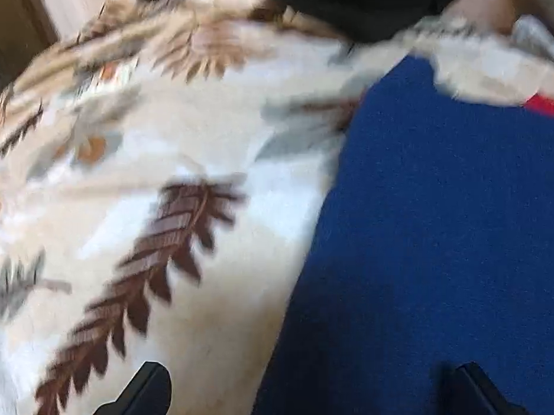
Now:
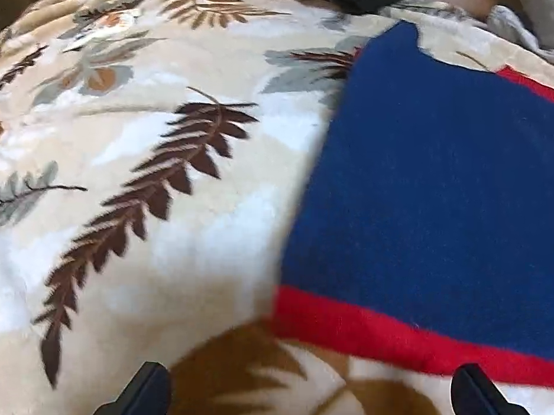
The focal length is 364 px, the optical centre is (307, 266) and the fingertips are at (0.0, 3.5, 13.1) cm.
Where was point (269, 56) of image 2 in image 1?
[266, 112]
